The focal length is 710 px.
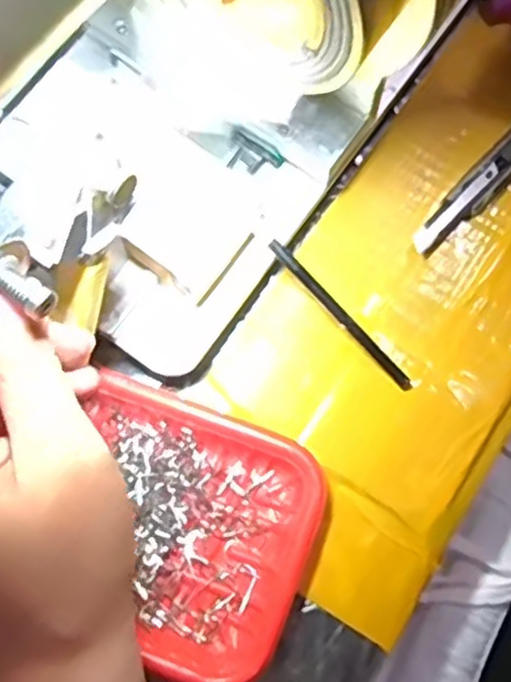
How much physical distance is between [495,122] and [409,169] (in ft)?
0.174

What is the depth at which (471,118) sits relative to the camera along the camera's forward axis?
373mm

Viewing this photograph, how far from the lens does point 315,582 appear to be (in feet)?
1.017

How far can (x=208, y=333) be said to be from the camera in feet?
1.076

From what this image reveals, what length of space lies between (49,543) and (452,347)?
0.671ft

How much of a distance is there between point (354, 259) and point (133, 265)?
0.106m

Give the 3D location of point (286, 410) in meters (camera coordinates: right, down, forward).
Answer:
(0.015, 0.033, 0.330)

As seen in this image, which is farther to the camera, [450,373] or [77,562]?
[450,373]

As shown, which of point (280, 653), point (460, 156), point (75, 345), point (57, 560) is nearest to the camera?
point (57, 560)

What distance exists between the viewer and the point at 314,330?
340 mm

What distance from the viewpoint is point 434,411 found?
1.074 feet

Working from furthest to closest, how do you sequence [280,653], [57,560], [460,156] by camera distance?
[460,156], [280,653], [57,560]

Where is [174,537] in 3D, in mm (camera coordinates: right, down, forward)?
(-34, 85, 312)

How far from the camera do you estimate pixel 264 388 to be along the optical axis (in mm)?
332

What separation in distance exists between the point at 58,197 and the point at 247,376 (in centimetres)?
14.2

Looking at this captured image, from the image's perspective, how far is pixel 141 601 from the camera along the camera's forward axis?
0.304 m

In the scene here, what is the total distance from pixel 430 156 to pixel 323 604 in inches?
8.97

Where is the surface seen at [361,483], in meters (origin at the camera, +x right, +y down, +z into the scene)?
(0.049, 0.064, 0.319)

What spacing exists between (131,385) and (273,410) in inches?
2.57

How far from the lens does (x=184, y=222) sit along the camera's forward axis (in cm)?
30.0

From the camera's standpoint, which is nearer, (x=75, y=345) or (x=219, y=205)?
(x=75, y=345)

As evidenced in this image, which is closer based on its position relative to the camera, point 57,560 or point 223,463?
point 57,560

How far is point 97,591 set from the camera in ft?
0.734
